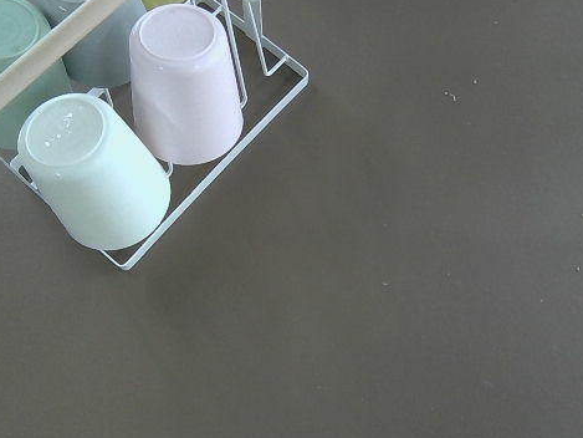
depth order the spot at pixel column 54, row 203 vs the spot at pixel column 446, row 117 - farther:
the spot at pixel column 446, row 117
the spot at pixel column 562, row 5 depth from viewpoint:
53.8 cm
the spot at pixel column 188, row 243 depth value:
45.9 cm
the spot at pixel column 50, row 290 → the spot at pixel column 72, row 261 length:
2.7 cm
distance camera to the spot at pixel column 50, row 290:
44.5 cm
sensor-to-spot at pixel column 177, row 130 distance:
35.9 cm
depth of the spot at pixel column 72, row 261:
45.2 cm
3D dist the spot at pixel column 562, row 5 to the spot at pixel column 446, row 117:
16.7 cm
